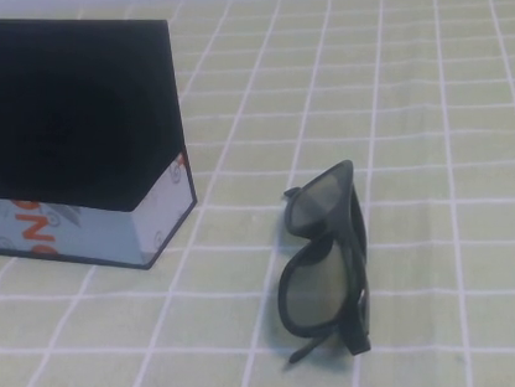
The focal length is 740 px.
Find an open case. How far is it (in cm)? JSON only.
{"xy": [61, 143], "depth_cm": 41.2}
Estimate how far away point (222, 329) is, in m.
0.351
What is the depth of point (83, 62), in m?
0.391
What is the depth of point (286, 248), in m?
0.397
